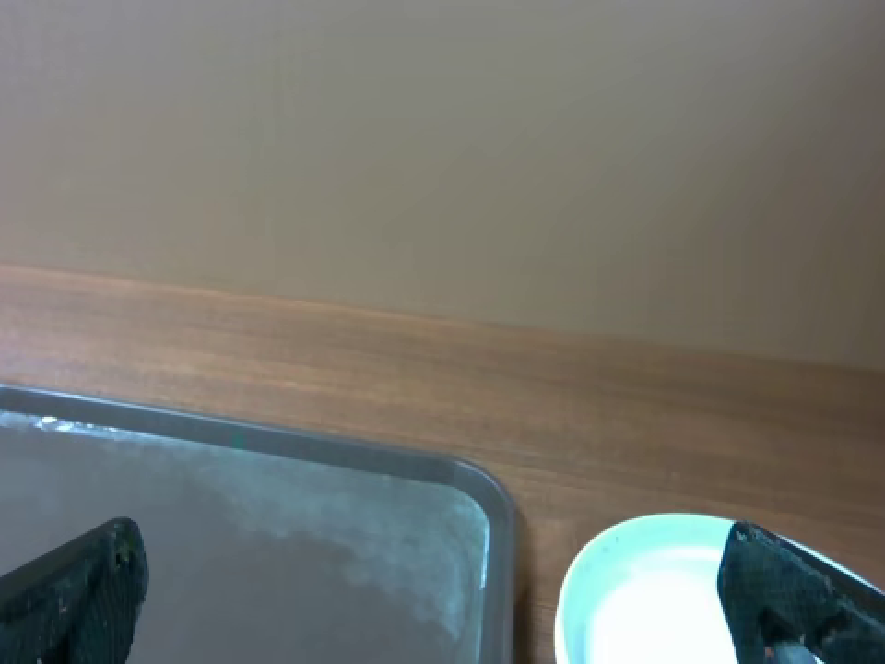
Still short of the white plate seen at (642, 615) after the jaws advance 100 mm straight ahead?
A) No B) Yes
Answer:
B
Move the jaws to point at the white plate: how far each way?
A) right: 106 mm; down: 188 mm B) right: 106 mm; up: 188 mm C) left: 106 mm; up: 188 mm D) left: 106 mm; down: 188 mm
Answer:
A
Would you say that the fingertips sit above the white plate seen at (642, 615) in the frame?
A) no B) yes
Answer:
B
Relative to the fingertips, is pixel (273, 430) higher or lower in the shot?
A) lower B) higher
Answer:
B
